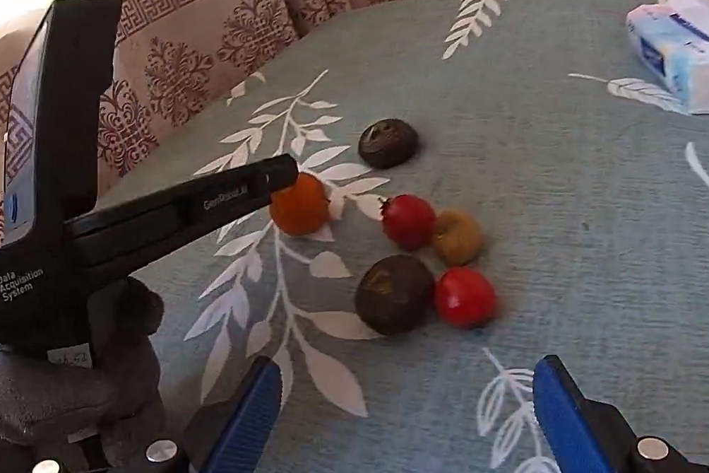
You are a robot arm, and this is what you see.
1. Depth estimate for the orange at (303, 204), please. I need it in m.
The camera is 0.25 m from the orange at (303, 204).
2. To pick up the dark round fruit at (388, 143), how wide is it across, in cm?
Best guess: 4 cm.
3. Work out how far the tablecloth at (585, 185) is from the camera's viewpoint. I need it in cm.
Its depth is about 24 cm.
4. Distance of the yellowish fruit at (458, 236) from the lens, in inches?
About 8 in.
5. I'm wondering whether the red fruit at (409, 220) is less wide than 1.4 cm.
No.
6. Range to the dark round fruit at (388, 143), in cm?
Maybe 28 cm.
